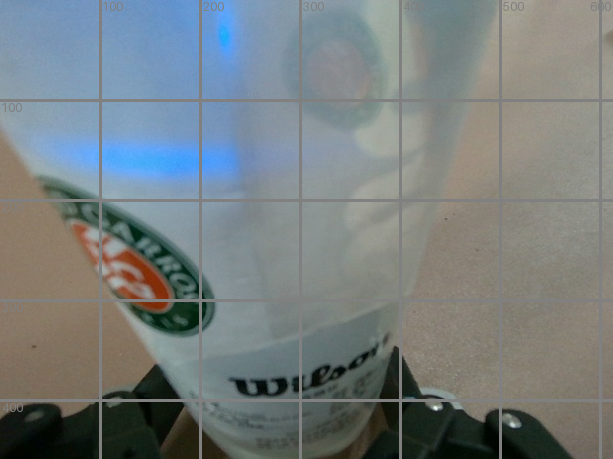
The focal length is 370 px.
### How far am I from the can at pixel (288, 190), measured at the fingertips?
4.6 inches

